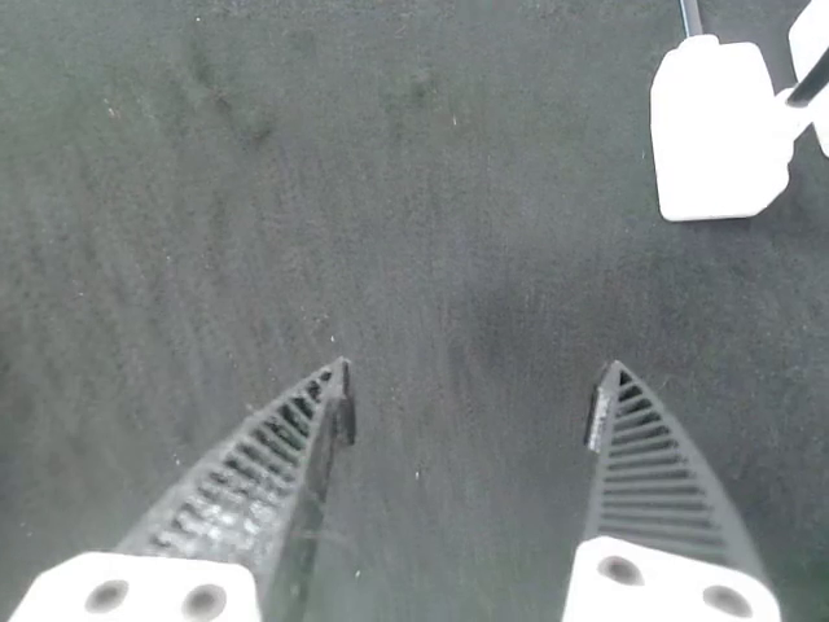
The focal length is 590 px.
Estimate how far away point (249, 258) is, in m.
0.196
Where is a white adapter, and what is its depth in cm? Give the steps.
Pixel: (719, 125)
Opposite edges: (731, 44), (731, 217)
Size in the image = 217 - 44 = 173 px
Real size ≈ 4.9 cm
Distance = focal length * real size / size in the image = 590 * 4.9 / 173 = 16.7 cm
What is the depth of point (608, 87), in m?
0.197
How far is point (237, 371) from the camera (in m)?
0.186
